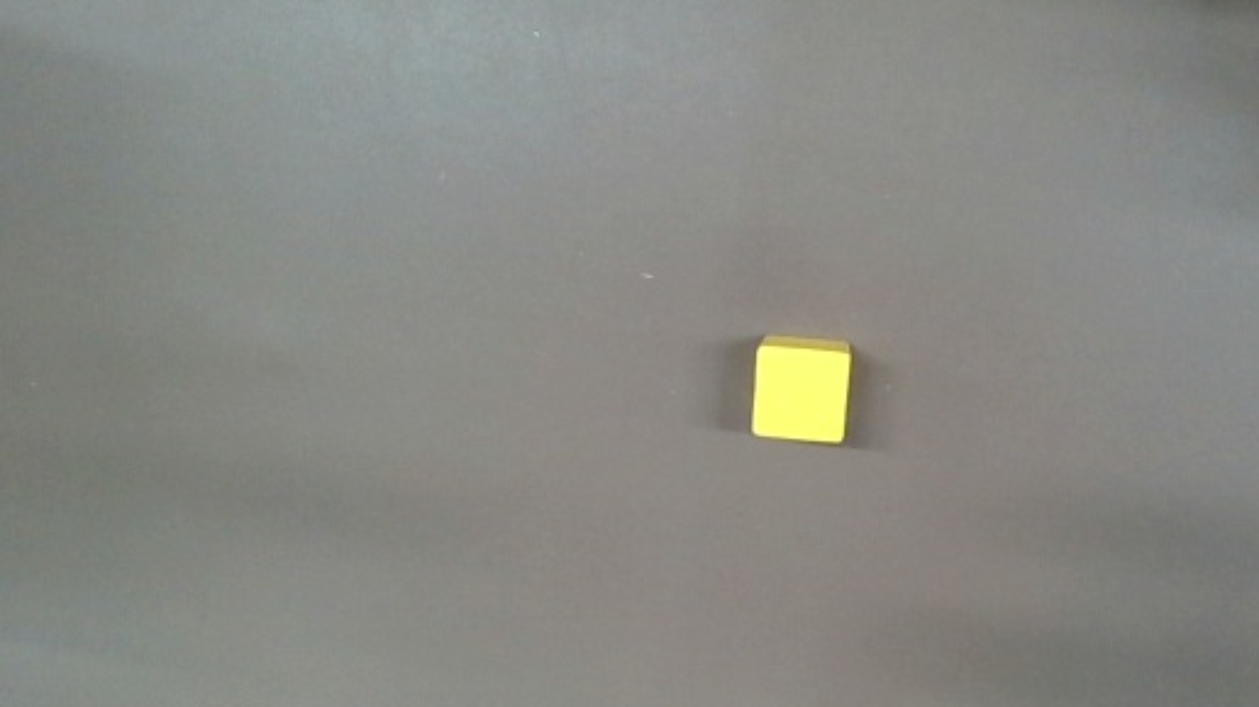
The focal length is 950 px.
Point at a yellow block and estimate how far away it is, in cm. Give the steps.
Location: (803, 371)
Edge pixels: (797, 440), (805, 341)
Size in pixels = sqrt((805 - 797)**2 + (440 - 341)**2) = 99 px
Physical size ~ 5.4 cm
Distance = focal length * physical size / size in pixels = 950 * 5.4 / 99 = 51.8 cm
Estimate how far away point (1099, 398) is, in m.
0.543
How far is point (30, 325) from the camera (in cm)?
59.6
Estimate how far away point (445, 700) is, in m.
0.636
